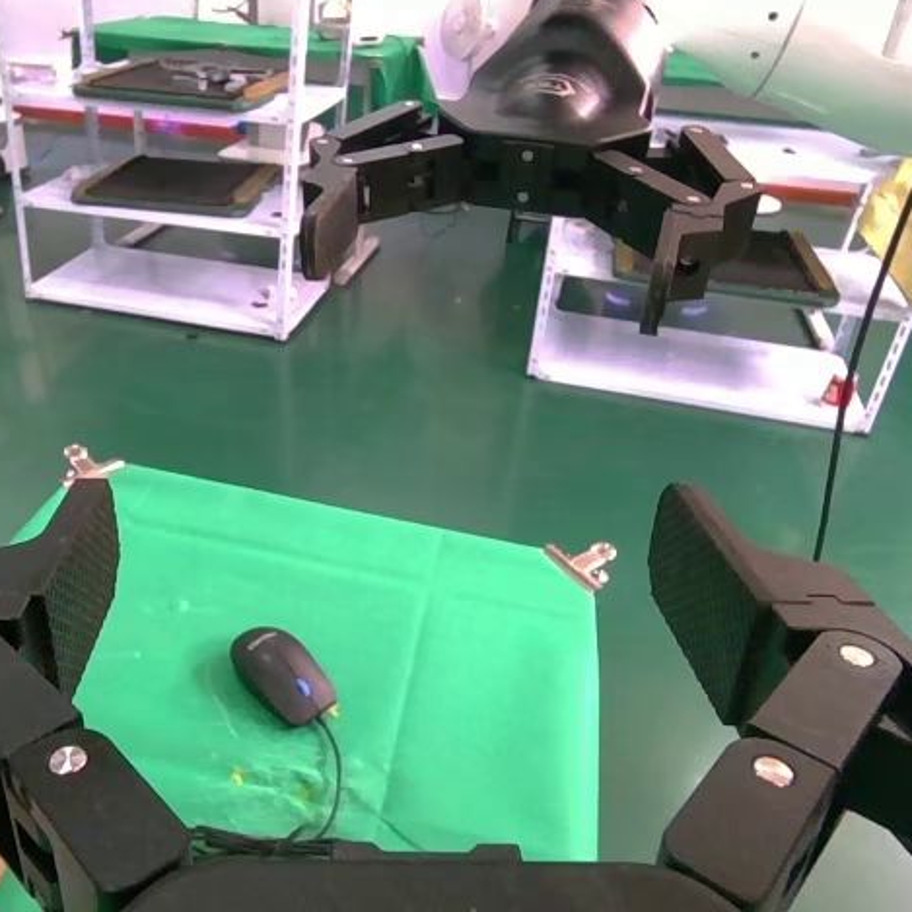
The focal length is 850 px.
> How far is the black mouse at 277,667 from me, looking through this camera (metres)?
0.695 m
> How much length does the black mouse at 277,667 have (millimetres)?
98 mm
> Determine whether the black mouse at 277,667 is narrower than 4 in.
yes
